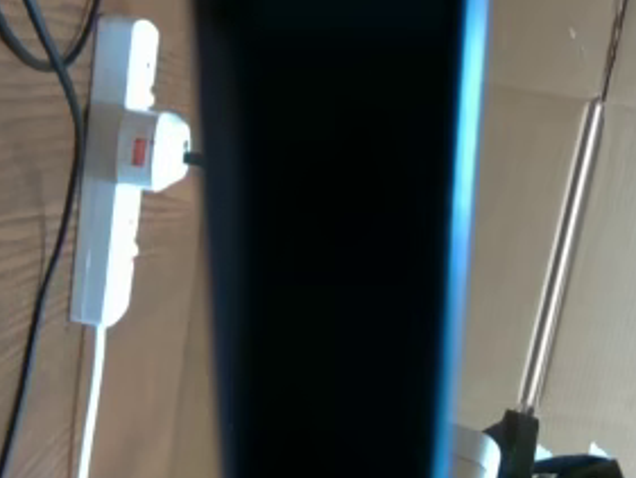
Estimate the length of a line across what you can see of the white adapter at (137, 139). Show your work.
True size ≈ 20.1 cm
Edge pixels: (120, 316), (149, 23)
Size in pixels = √((149 − 120)² + (316 − 23)²) = 294 px
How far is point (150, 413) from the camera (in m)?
0.761
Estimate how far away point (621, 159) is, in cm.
86.7
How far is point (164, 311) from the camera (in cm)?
75.4
